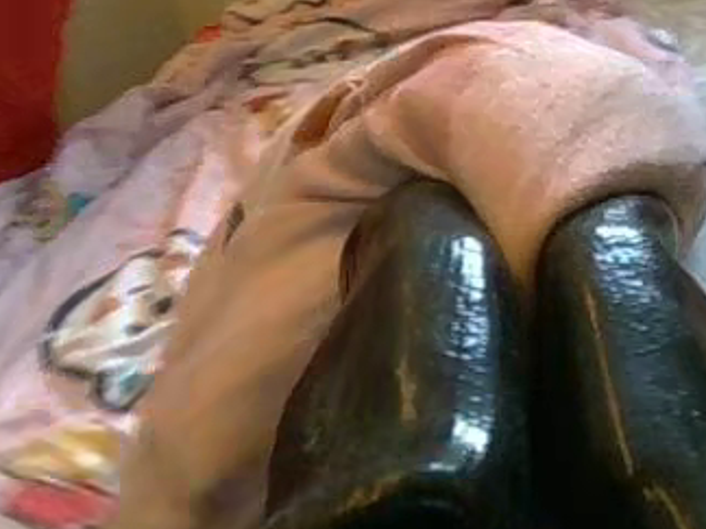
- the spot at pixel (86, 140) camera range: 0.940 m
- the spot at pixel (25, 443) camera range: 0.575 m
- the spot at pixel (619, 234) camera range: 0.068 m
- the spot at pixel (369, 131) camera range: 0.095 m
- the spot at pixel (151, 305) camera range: 0.712 m
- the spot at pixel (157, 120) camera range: 0.990 m
